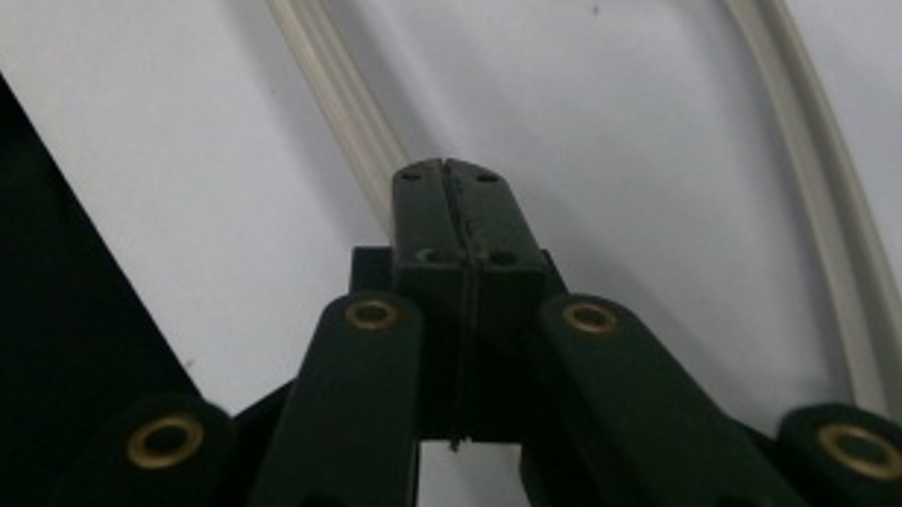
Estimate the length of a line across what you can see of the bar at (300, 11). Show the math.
Physical span ≈ 1.1 cm
Edges: (278, 23), (320, 2)
Apparent span = √((320 - 278)² + (23 - 2)²) = 47 px
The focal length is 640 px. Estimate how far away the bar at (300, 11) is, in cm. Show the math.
Distance = focal length × physical span / apparent span = 640 × 1.1 / 47 = 15.0 cm
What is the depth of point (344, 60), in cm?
14.9
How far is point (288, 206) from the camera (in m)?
0.142
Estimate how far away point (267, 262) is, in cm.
13.8
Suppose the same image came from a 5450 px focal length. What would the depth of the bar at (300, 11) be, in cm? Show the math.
Distance = focal length × physical span / apparent span = 5450 × 1.1 / 47 = 127.6 cm
